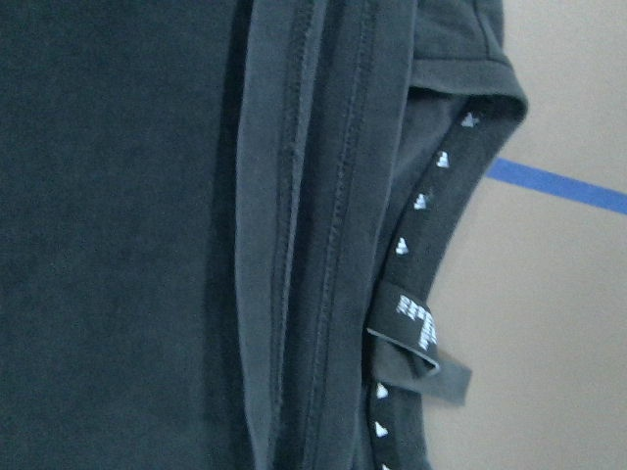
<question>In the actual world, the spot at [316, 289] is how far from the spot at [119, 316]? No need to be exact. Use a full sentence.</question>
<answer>The straight-line distance between the spot at [316, 289] and the spot at [119, 316] is 72 mm.</answer>
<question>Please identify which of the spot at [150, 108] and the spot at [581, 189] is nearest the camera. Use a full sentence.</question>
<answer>For the spot at [150, 108] versus the spot at [581, 189], closer to the camera is the spot at [150, 108].</answer>
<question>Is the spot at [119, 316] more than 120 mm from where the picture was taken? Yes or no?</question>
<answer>yes</answer>
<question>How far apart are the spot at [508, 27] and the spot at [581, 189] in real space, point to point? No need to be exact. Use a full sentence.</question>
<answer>A string stretched from the spot at [508, 27] to the spot at [581, 189] would measure 82 mm.</answer>
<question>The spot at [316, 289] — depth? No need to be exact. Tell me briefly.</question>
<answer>The spot at [316, 289] sits 177 mm from the camera.</answer>
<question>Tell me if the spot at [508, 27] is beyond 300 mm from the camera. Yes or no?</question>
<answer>no</answer>
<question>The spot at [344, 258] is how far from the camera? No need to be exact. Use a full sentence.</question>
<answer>Measured from the camera, the spot at [344, 258] is 179 mm away.</answer>
